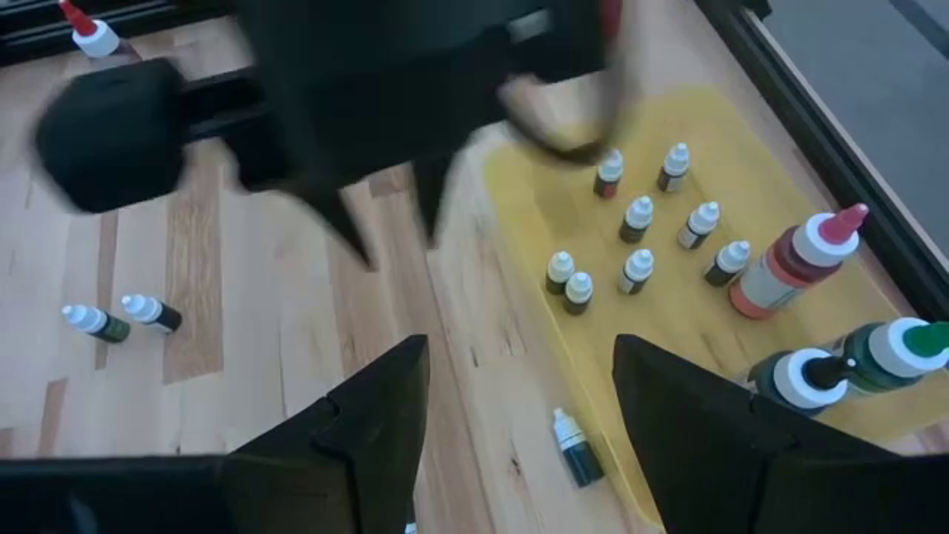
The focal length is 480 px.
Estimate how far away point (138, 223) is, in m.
0.413
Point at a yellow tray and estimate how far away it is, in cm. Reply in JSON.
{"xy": [555, 217], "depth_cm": 38.8}
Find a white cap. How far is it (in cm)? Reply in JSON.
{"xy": [676, 157], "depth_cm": 36.3}
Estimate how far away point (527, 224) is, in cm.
38.6
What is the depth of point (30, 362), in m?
0.365
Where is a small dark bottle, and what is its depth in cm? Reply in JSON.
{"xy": [730, 261], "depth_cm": 33.0}
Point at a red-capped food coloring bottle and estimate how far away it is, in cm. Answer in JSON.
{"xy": [802, 258], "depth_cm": 27.4}
